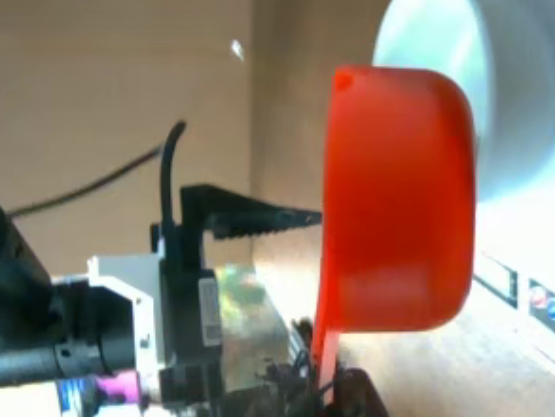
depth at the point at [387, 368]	22.5 in
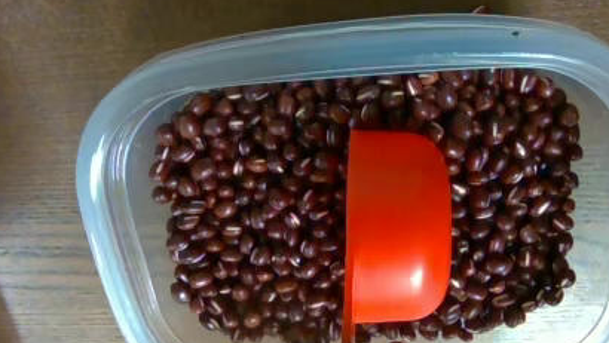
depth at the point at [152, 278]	6.3 in
